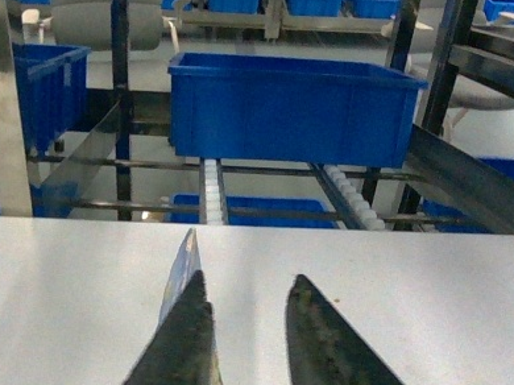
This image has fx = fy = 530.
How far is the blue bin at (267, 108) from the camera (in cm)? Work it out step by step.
True size ≈ 44.7 cm
Edge pixels: (172, 103), (412, 116)
Apparent size = sqrt((412 - 172)^2 + (116 - 103)^2) = 240 px
Depth = focal length * true size / apparent size = 530 * 44.7 / 240 = 98.7 cm
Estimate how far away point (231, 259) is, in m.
0.542
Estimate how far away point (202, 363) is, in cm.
9.7
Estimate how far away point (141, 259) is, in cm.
53.5
